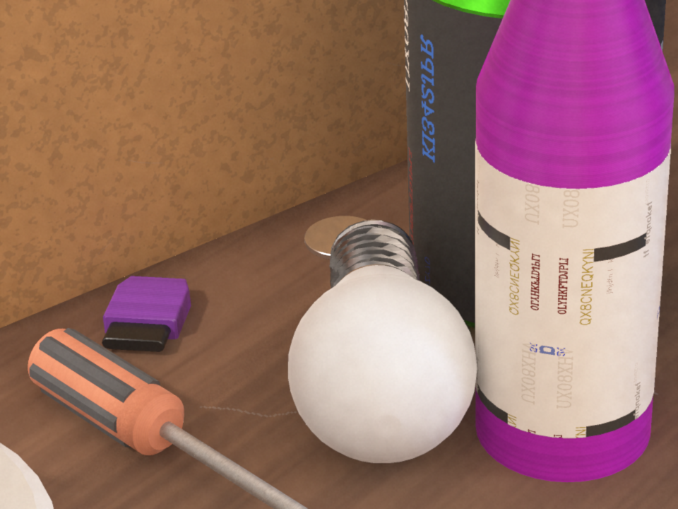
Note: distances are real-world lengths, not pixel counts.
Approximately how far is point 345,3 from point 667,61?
6.35 inches

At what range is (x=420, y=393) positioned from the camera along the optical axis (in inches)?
17.49

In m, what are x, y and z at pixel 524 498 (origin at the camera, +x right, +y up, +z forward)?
(0.049, -0.064, 0.459)

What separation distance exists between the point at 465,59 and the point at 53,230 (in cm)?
14.3

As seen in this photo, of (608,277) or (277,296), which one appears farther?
(277,296)

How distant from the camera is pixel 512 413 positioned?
0.458 metres

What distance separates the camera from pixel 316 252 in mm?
562

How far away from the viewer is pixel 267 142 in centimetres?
57.0

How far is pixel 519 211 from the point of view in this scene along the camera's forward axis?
1.391ft

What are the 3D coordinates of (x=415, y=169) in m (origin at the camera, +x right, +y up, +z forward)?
(0.023, 0.025, 0.513)

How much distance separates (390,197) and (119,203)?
9.9 cm

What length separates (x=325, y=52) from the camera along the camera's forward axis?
56.9cm

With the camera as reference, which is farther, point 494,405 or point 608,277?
point 494,405

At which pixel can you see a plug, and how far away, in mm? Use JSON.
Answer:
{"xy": [145, 313], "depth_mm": 525}

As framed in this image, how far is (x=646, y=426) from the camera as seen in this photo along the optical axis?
46.9 centimetres

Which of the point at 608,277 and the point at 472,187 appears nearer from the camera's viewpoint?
the point at 608,277

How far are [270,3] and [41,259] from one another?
107 mm

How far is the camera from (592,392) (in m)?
0.448
